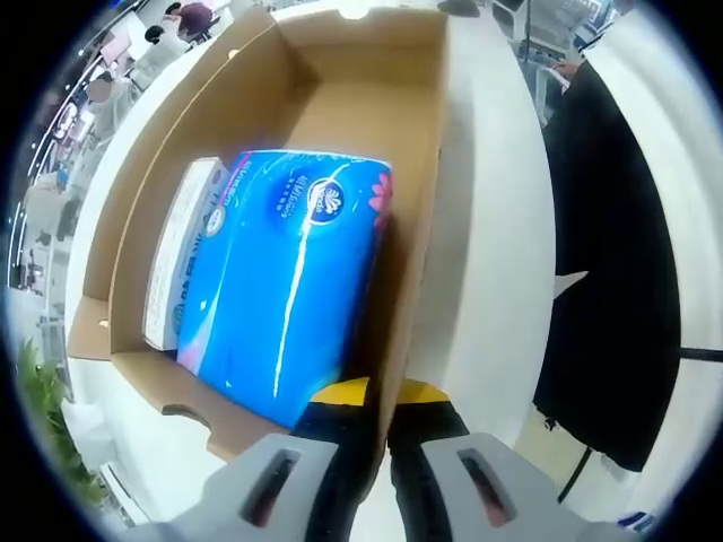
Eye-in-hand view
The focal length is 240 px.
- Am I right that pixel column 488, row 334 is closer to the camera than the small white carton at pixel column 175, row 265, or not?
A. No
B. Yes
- A
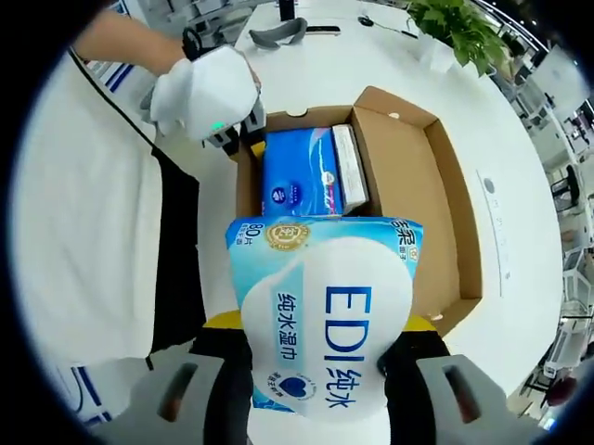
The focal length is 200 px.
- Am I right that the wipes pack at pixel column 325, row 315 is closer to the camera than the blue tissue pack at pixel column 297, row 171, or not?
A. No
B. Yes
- B
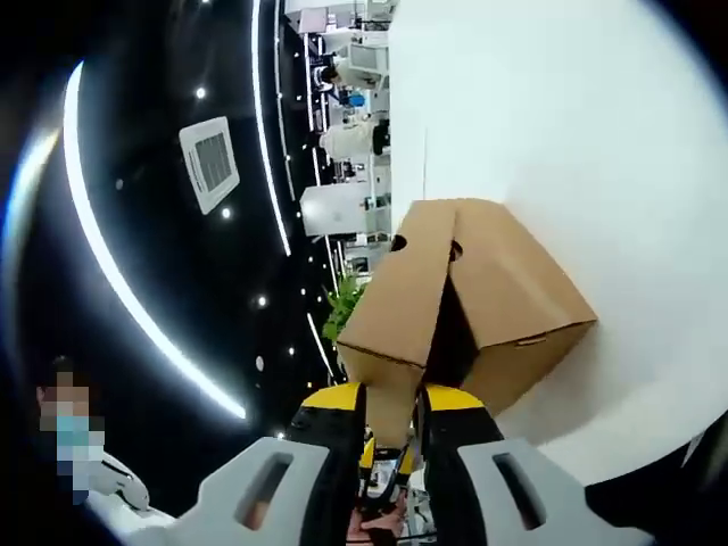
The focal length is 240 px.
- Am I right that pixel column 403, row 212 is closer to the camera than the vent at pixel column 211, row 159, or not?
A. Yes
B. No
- A
